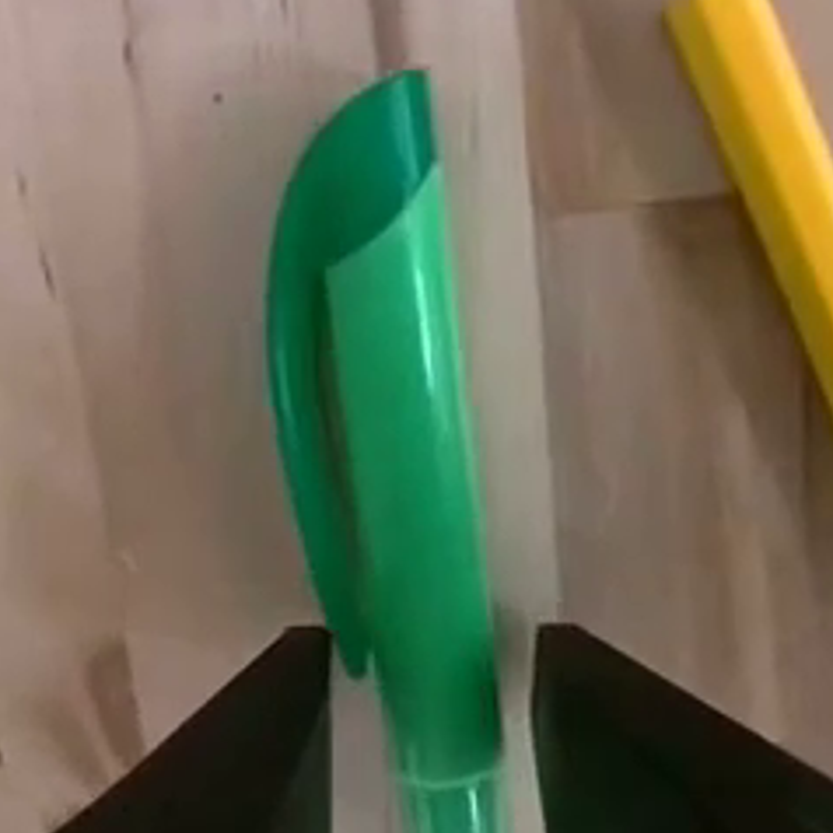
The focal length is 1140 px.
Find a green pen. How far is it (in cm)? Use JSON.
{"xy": [362, 306], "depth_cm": 9.8}
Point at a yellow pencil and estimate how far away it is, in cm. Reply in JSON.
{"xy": [726, 33], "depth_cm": 9.2}
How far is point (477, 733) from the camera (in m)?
0.108
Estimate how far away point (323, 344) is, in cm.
10.4
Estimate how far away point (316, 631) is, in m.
0.103
